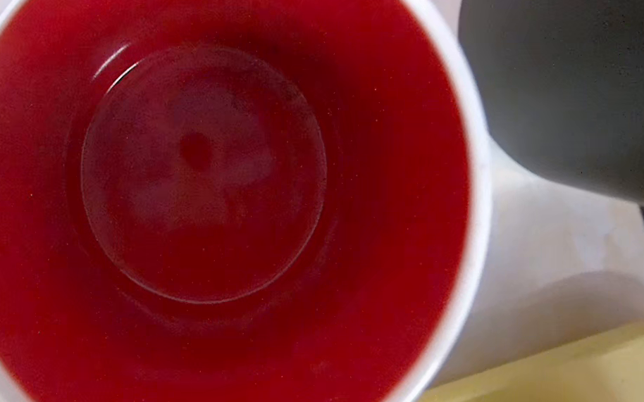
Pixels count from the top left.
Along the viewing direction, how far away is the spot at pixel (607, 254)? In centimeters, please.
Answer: About 18.3 cm.
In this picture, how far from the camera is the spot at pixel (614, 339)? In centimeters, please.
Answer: About 17.6 cm.
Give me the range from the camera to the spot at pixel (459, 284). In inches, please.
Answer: About 3.1 in.
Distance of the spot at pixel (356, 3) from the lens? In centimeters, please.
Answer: About 8.2 cm.
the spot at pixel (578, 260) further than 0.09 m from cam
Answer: Yep.
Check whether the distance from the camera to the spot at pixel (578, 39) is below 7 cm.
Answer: Nope.
